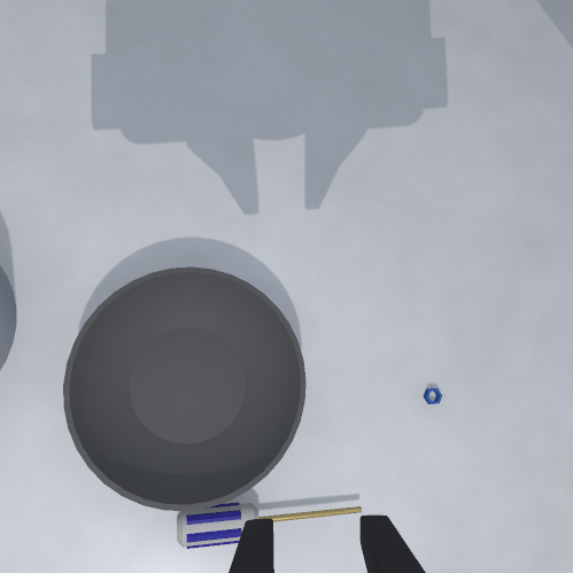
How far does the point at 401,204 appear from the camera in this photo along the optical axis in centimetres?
36.4

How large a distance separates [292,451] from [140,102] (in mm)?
242

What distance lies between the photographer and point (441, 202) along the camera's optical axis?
371 millimetres

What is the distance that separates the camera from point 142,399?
0.305m

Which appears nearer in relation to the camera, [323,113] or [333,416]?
[333,416]

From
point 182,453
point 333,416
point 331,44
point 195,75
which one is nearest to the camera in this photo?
point 182,453

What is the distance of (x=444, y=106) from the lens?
0.387 meters

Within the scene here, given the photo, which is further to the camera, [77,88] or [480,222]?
[480,222]

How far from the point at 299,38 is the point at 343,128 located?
7.4 cm

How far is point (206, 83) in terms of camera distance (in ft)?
1.164

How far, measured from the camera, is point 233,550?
302 millimetres

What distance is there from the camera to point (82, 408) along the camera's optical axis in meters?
0.277

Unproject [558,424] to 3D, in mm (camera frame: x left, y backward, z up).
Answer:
(-181, -354, -92)

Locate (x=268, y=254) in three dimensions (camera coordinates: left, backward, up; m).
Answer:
(0.012, -0.340, 0.021)

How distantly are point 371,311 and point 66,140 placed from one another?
22.2 centimetres

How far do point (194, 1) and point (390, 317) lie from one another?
0.844ft

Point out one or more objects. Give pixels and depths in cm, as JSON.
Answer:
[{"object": "bowl", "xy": [184, 388], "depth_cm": 31.0}, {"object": "screwdriver", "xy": [231, 523], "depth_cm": 28.7}, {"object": "nut", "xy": [436, 399], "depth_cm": 34.0}]

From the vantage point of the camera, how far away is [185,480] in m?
0.287
